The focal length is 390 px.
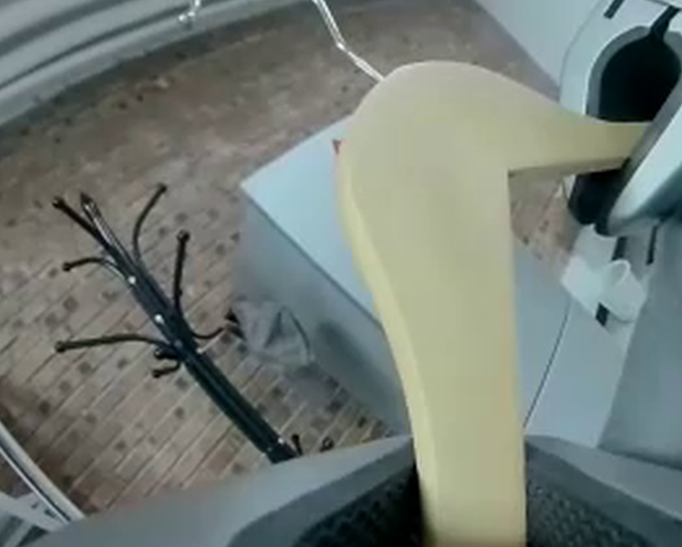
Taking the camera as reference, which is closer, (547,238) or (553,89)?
(547,238)

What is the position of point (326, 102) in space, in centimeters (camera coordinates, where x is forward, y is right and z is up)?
(184.8, -9.6, 82.2)

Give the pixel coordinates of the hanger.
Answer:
[464,363]

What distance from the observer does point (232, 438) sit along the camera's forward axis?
1235 mm

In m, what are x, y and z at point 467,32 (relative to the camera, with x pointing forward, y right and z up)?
(2.616, 0.888, 1.882)

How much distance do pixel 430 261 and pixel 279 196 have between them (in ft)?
2.607

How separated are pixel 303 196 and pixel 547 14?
309.0cm

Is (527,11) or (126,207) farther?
(527,11)

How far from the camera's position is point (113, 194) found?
1366 millimetres

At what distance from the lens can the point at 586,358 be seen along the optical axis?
99.7 centimetres

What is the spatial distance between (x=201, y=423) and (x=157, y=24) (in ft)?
4.891

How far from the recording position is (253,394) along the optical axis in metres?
1.305

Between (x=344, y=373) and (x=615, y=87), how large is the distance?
116.3cm

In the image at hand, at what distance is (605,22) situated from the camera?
134mm

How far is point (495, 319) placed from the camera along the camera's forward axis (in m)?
0.093

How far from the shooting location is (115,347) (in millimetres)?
1211

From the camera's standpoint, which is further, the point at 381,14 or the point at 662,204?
the point at 381,14

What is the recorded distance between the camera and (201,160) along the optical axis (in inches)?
60.22
